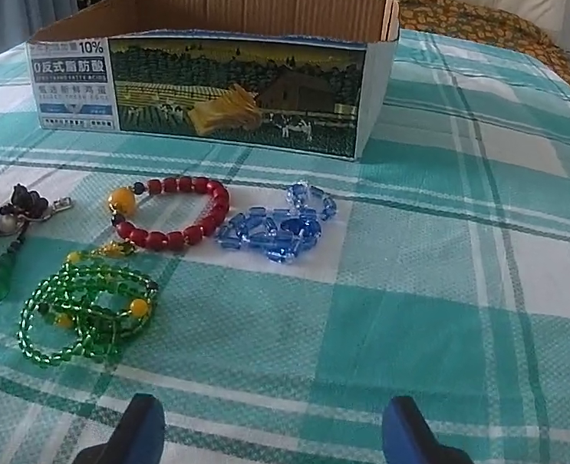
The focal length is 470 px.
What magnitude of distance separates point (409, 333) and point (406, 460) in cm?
11.4

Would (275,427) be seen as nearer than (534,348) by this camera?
Yes

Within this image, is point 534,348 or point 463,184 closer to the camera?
point 534,348

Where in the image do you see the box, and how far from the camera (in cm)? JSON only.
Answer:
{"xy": [219, 77], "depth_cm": 31.2}

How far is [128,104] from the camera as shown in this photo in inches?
13.40

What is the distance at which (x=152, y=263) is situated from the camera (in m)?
0.232

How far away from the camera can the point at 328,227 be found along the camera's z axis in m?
0.263

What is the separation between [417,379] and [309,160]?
0.186 m

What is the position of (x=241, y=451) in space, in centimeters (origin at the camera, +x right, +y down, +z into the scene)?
(-1.5, 7.6, 15.2)

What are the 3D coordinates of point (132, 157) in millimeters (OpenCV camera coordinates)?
(-109, -54, 324)

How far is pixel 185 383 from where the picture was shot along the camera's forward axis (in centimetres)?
17.5

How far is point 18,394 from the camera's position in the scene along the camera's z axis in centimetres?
16.2

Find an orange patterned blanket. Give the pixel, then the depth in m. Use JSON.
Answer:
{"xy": [495, 15], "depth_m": 1.993}

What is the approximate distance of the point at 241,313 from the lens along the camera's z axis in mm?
206

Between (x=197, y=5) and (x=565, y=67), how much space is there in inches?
80.42

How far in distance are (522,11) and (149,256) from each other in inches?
99.28

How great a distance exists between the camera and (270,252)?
0.780 ft

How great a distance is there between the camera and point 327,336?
7.83 inches

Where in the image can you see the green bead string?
(84,311)
